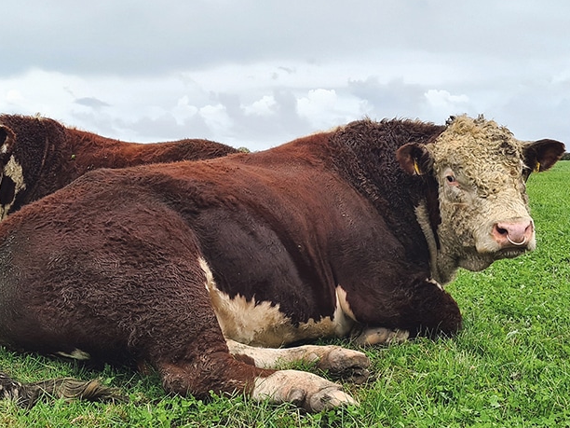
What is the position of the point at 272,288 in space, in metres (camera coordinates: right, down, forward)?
(-0.09, 0.54, 4.72)

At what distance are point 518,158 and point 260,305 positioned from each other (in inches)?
97.6

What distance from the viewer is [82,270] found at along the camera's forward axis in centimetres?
397

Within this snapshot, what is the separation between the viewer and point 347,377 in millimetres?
4255

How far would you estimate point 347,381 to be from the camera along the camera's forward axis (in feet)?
13.9

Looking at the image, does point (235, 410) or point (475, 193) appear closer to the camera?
point (235, 410)

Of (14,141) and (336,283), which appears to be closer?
(336,283)

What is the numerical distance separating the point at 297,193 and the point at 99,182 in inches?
63.7

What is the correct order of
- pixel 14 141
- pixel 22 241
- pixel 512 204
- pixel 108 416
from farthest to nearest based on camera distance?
pixel 14 141, pixel 512 204, pixel 22 241, pixel 108 416

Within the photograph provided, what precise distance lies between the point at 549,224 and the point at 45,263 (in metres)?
11.5

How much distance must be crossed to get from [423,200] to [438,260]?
55 cm

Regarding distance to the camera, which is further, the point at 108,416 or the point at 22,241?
the point at 22,241

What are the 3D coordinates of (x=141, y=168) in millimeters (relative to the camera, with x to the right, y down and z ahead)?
(-1124, -356, 5038)

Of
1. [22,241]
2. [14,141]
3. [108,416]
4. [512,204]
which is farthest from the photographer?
[14,141]

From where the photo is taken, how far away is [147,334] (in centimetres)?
390

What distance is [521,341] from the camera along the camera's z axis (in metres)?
5.38

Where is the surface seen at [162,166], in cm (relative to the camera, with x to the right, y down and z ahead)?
(-99, -38, 522)

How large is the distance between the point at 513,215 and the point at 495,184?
34 centimetres

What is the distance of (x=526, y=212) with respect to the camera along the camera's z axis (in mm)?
5202

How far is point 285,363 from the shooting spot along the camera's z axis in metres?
4.37

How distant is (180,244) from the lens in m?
4.28

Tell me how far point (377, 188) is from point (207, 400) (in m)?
2.81

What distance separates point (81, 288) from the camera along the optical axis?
392 cm
